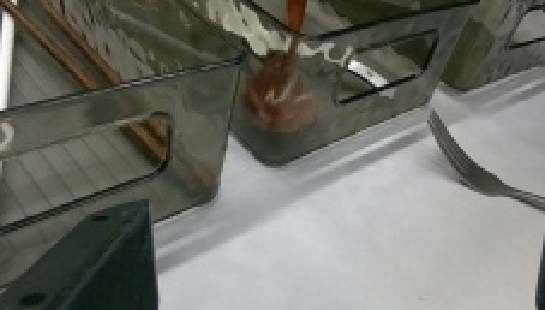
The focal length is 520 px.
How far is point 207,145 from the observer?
0.221 metres

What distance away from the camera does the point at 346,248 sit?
0.241 m

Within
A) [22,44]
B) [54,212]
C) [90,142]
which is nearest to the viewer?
[54,212]

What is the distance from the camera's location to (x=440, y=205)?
0.279 metres

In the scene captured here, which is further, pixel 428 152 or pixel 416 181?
pixel 428 152

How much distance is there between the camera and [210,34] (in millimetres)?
219

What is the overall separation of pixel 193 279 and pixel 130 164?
7.2 centimetres

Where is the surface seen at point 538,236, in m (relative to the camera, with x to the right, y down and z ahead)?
(0.146, 0.044, 0.273)

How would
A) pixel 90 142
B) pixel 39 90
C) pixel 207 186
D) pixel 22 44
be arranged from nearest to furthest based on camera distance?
pixel 207 186 → pixel 90 142 → pixel 39 90 → pixel 22 44

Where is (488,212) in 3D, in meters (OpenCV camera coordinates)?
(0.120, 0.032, 0.281)

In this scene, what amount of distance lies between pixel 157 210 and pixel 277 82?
8.0 centimetres

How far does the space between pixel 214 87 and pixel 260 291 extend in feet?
0.277

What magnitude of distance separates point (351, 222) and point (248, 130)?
2.83 inches

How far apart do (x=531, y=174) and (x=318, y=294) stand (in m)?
0.182

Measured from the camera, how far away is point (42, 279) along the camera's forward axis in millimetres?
72

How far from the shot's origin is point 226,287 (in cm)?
21.3

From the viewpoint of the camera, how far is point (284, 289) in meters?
0.217

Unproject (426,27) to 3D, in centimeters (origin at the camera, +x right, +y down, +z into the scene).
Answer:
(8.5, -7.0, 28.7)

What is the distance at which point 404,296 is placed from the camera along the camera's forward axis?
22.5 centimetres

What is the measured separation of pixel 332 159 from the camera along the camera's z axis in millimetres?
291

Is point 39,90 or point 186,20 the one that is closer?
point 186,20

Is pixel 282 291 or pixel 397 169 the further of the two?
pixel 397 169

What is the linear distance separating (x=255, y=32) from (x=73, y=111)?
10.5cm
